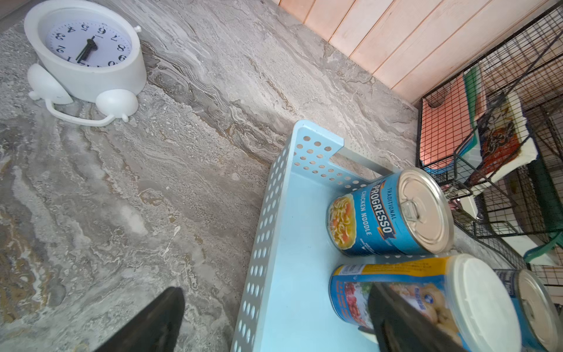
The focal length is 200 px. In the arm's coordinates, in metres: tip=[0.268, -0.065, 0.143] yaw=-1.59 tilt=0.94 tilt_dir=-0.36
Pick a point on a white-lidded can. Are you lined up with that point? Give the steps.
White-lidded can: pixel (426, 298)
Where the gripper would land if it went straight down: (225, 278)
Gap right in the image ~ 0.130 m
Gap up in the image ~ -0.012 m
Image right, in the arm's axes = (cos(yaw), sin(yaw)) = (cos(-1.59), sin(-1.59)) = (-0.019, -1.000)
Image up, in the arm's axes = (-sin(yaw), cos(yaw)) = (1.000, -0.019)
Move = gap right * image right + gap up * image up = 0.130 * (-0.019, -1.000) + (-0.012) * (1.000, -0.019) = (-0.014, -0.130) m
Target = tip + move = (0.268, -0.065) + (-0.014, -0.130) = (0.254, -0.195) m
Length of the move = sqrt((-0.014)**2 + (-0.130)**2) = 0.131 m
Lined up (within 0.02 m)? 0.131 >= 0.02, so no
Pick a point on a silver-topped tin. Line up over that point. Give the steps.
Silver-topped tin: pixel (396, 213)
Where the gripper would land if it went straight down: (225, 278)
Gap right in the image ~ 0.135 m
Gap up in the image ~ 0.054 m
Image right, in the arm's axes = (cos(yaw), sin(yaw)) = (cos(-1.59), sin(-1.59)) = (-0.019, -1.000)
Image up, in the arm's axes = (-sin(yaw), cos(yaw)) = (1.000, -0.019)
Move = gap right * image right + gap up * image up = 0.135 * (-0.019, -1.000) + 0.054 * (1.000, -0.019) = (0.051, -0.136) m
Target = tip + move = (0.268, -0.065) + (0.051, -0.136) = (0.319, -0.201) m
Length of the move = sqrt(0.051**2 + (-0.136)**2) = 0.145 m
Lined up before the move (within 0.02 m)? 0.145 >= 0.02, so no
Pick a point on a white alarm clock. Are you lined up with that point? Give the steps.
White alarm clock: pixel (85, 51)
Where the gripper would land if it went straight down: (225, 278)
Gap right in the image ~ -0.160 m
Gap up in the image ~ 0.193 m
Image right, in the arm's axes = (cos(yaw), sin(yaw)) = (cos(-1.59), sin(-1.59)) = (-0.019, -1.000)
Image up, in the arm's axes = (-sin(yaw), cos(yaw)) = (1.000, -0.019)
Move = gap right * image right + gap up * image up = -0.160 * (-0.019, -1.000) + 0.193 * (1.000, -0.019) = (0.196, 0.156) m
Target = tip + move = (0.268, -0.065) + (0.196, 0.156) = (0.464, 0.091) m
Length of the move = sqrt(0.196**2 + 0.156**2) = 0.251 m
Lined up (within 0.02 m)? 0.251 >= 0.02, so no
